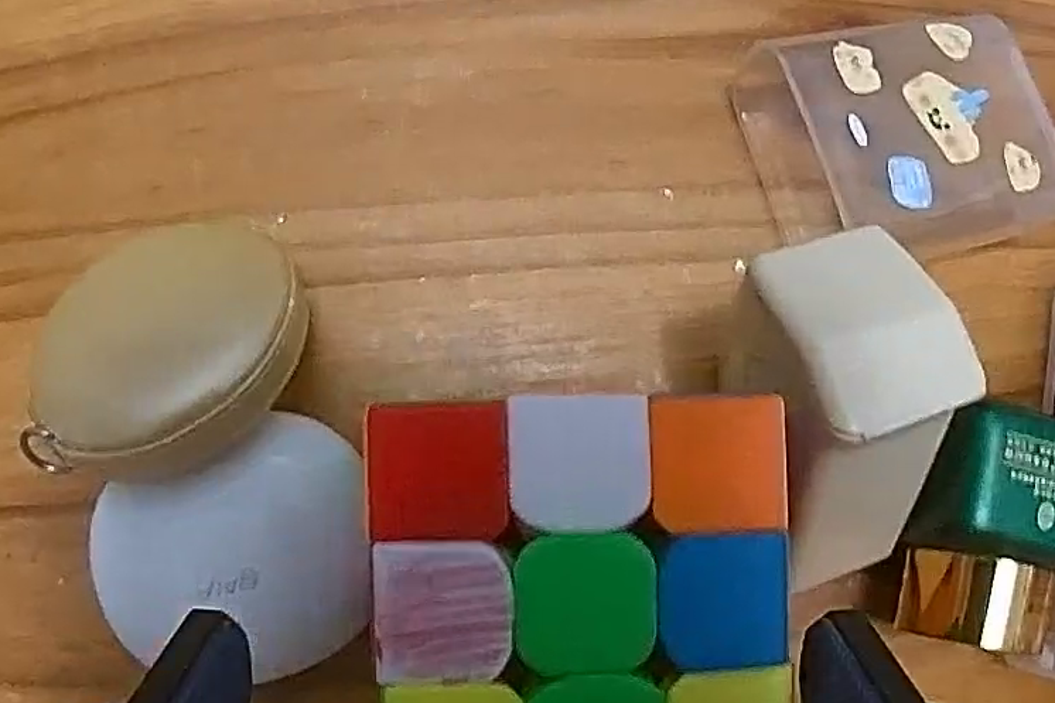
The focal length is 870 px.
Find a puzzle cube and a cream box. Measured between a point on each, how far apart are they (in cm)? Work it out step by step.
Puzzle cube: at (584, 600), depth ≈ 10.4 cm
Cream box: at (861, 369), depth ≈ 10.5 cm
Gap across the image ≈ 4.6 cm
Depth gap = 10.5 − 10.4 = 0.1 cm
Straight-line distance = √(gap across the image² + depth gap²) = √(4.6² + 0.1²) = 4.6 cm
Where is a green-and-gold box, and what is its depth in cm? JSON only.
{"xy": [1010, 532], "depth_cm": 12.5}
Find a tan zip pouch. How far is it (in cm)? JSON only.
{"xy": [167, 348], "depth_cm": 12.8}
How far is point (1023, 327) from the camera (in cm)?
16.8
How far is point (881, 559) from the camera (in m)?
0.144
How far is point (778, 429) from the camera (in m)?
0.107
